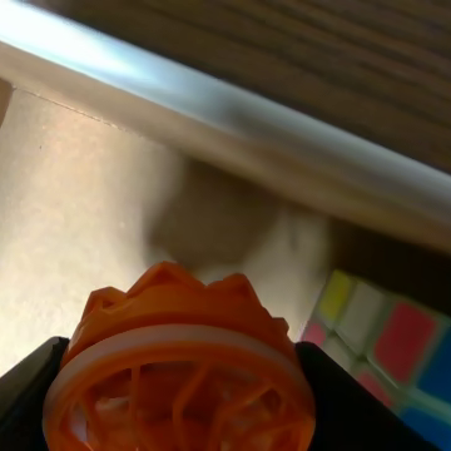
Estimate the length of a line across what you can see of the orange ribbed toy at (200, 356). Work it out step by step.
Actual size: about 4.4 cm
Opposite edges: (64, 356), (295, 356)
Size in the image = 295 - 64 = 231 px
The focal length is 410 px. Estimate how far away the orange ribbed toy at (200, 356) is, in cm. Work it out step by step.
Distance from the camera = focal length * actual size / size in the image = 410 * 4.4 / 231 = 7.8 cm
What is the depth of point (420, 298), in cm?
13.9
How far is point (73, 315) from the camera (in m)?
0.14
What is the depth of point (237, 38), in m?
0.13
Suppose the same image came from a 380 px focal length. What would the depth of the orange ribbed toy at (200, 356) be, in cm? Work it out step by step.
Distance from the camera = focal length * actual size / size in the image = 380 * 4.4 / 231 = 7.2 cm
